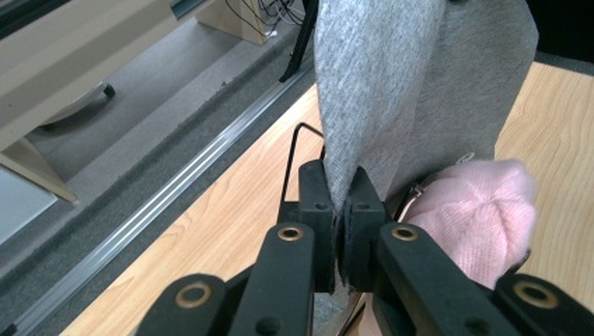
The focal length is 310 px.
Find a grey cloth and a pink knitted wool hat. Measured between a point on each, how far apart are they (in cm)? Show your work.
Grey cloth: pixel (423, 60), depth ≈ 9.5 cm
Pink knitted wool hat: pixel (472, 209), depth ≈ 15.1 cm
Offset in the image plane ≈ 7.2 cm
Depth offset = 15.1 - 9.5 = 5.6 cm
Distance = √(offset in the image plane² + depth offset²) = √(7.2² + 5.6²) = 9.1 cm
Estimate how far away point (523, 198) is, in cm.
14.5
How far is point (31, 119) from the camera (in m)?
1.016
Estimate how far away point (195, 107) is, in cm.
142.3
